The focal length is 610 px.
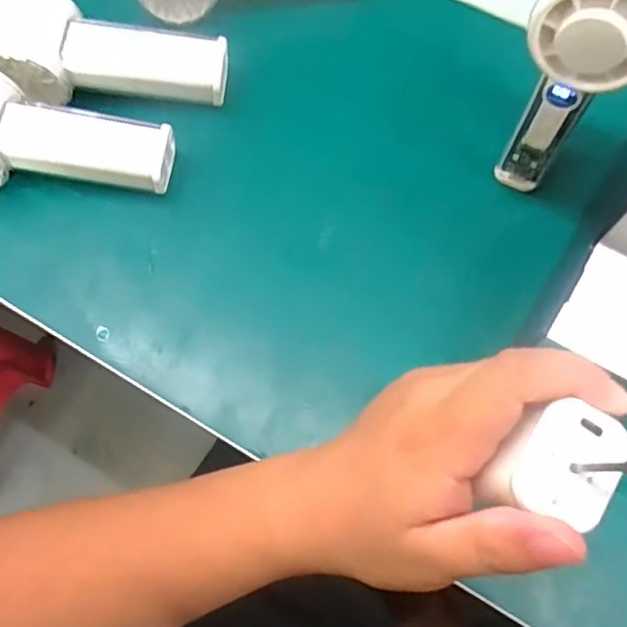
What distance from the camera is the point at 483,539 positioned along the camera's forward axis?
19.1 cm

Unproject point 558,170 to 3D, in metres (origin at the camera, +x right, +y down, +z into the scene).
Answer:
(0.154, -0.090, 0.399)

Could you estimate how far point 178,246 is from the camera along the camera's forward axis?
388mm

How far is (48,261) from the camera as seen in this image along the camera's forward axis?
387mm

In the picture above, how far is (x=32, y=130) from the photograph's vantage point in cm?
37.6

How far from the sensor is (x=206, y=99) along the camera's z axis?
1.349 feet

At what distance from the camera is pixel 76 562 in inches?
10.09

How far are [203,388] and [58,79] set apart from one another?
220mm

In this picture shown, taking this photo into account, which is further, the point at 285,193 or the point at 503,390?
the point at 285,193

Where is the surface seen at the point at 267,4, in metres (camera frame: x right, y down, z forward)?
(-0.033, -0.222, 0.453)

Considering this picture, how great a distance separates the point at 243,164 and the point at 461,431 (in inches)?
10.79

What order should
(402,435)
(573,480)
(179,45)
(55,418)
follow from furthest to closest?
(55,418) > (179,45) > (402,435) > (573,480)

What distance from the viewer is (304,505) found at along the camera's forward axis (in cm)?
23.9

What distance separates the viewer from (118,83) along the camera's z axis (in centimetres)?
40.5

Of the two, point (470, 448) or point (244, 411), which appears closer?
point (470, 448)

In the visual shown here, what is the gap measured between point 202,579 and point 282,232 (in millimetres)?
218

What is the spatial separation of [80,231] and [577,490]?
32.5 cm

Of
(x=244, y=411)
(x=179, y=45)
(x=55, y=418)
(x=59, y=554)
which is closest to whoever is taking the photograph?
(x=59, y=554)

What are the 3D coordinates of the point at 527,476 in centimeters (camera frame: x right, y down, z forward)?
(6.8, 5.2, 19.2)

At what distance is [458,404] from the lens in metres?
0.203

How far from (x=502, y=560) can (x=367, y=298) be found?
204mm

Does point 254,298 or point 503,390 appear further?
point 254,298

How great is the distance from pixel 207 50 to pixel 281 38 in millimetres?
71
